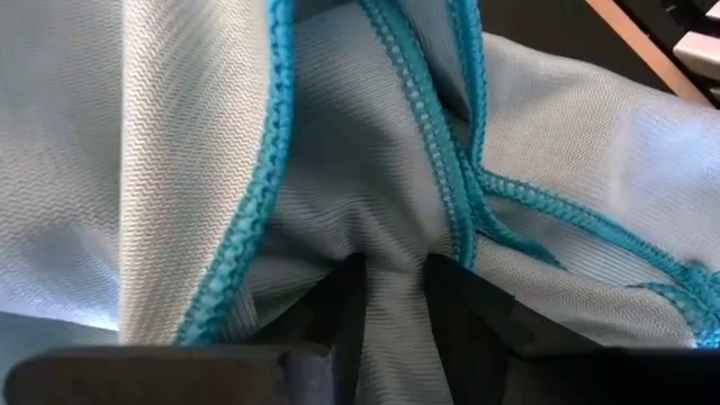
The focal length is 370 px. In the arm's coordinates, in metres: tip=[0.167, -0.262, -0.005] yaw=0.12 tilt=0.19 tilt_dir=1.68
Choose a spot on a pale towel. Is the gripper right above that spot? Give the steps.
Pale towel: pixel (387, 264)
Where the gripper would land: (396, 269)
Offset right in the image ≈ -0.003 m
Offset up in the image ≈ 0.002 m
Image right, in the arm's axes = (cos(yaw), sin(yaw)) = (cos(0.12), sin(0.12)) = (0.993, 0.120)
Image up, in the arm's axes = (-sin(yaw), cos(yaw)) = (-0.120, 0.993)
Move = offset right · image right + offset up · image up = -0.003 · (0.993, 0.120) + 0.002 · (-0.120, 0.993) = (-0.003, 0.002) m
Goal = tip + move = (0.167, -0.262) + (-0.003, 0.002) = (0.164, -0.260) m
Length of the move = √((-0.003)² + 0.002²) = 0.004 m
Lined up (within 0.02 m)? 0.004 < 0.02, so yes
